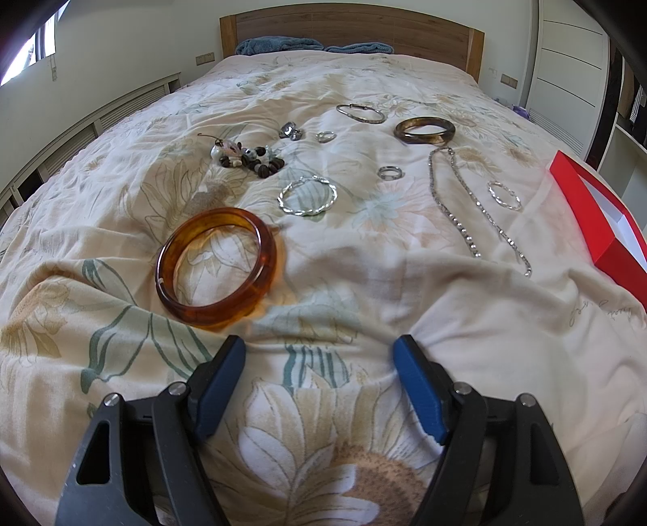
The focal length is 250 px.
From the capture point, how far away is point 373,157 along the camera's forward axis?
20.9cm

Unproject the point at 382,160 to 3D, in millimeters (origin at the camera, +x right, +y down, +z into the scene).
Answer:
(57, -103, 206)

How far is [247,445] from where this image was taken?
0.074 metres

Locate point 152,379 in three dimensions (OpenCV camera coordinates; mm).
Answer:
(-72, 46, 81)

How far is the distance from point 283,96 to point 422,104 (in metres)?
0.229

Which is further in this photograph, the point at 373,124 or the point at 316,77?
the point at 316,77

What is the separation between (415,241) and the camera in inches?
5.25

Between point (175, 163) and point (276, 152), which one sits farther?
point (276, 152)

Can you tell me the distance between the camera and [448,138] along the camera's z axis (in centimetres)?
22.7

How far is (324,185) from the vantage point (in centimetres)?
16.9

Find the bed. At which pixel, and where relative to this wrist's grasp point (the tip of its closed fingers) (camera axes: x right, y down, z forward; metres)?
(364, 283), offset (0.022, -0.029, -0.011)

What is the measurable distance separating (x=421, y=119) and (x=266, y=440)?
360mm

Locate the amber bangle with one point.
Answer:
(216,265)

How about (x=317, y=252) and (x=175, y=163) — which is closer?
(x=317, y=252)

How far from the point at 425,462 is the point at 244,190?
0.669ft

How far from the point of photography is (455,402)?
0.211 feet

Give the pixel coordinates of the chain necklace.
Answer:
[479, 204]

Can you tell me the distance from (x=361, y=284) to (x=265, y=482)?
0.321 feet

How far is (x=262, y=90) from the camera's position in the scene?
41.7 centimetres

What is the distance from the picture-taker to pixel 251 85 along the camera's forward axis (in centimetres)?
43.5
